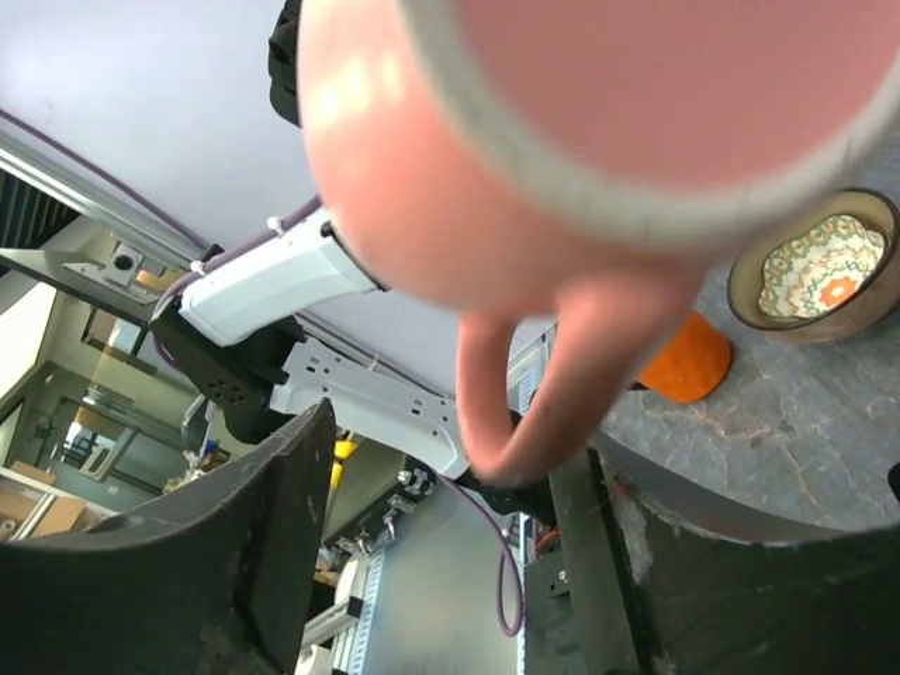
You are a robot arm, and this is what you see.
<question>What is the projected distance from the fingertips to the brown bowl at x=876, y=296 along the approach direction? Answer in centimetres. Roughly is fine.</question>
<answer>19 centimetres.</answer>
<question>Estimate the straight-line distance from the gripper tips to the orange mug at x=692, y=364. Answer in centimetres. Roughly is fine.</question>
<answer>42 centimetres.</answer>
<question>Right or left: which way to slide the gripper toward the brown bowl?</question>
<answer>Right.</answer>
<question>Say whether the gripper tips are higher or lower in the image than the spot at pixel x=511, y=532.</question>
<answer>Higher.</answer>
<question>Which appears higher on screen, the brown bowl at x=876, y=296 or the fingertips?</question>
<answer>The brown bowl at x=876, y=296.</answer>
